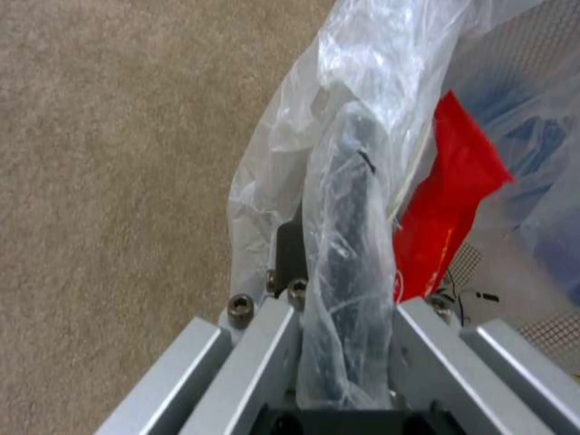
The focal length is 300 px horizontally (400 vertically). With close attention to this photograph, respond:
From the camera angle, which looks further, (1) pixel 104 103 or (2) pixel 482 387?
(1) pixel 104 103

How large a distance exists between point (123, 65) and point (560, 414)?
434 millimetres

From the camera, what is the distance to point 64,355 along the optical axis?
10.67 inches

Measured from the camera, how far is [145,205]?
0.33 meters

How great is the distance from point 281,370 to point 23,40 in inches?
17.06

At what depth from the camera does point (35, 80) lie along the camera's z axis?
0.33 meters

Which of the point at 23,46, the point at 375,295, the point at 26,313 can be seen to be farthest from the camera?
the point at 23,46

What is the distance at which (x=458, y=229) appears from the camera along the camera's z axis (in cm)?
16.7

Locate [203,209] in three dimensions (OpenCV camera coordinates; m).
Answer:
(-0.101, -0.009, 0.345)

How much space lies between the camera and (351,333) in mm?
92

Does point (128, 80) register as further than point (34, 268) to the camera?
Yes

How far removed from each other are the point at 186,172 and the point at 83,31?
0.18 meters

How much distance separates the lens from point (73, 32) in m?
0.35

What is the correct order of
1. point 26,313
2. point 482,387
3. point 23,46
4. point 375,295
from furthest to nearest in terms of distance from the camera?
point 23,46
point 26,313
point 375,295
point 482,387

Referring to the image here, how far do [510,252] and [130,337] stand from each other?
0.34 metres

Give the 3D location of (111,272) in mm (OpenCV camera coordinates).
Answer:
(-183, 41, 300)

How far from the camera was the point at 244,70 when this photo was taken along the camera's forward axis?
0.41 meters

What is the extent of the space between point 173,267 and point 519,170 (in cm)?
31.1

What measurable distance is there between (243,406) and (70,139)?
1.185 feet

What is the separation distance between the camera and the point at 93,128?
331 millimetres

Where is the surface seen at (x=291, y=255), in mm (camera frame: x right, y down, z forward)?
(1, 11, 121)

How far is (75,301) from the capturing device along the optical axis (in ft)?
0.93

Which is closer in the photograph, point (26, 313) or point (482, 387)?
point (482, 387)
